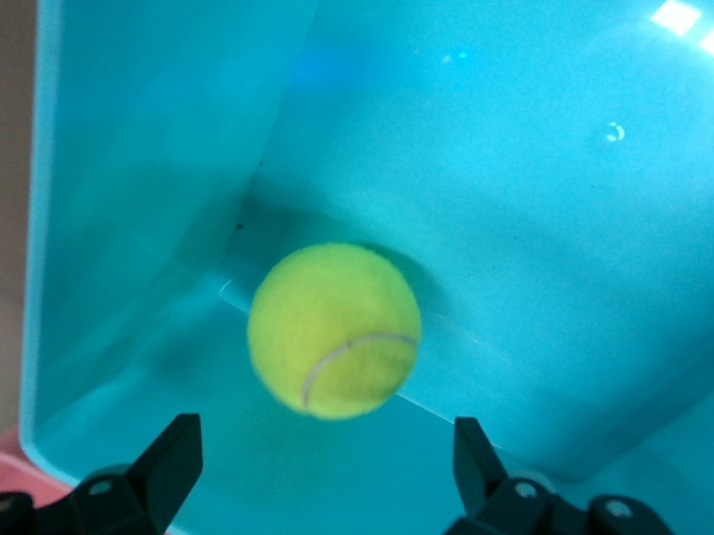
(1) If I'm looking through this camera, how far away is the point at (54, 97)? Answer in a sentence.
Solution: The depth is 86 mm.
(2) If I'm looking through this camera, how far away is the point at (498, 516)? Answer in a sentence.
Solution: The depth is 95 mm.
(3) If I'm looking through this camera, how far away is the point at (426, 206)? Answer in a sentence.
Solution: The depth is 201 mm.
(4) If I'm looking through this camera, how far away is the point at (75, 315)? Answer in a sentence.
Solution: The depth is 136 mm.
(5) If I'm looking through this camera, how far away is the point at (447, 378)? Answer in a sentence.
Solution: The depth is 248 mm.
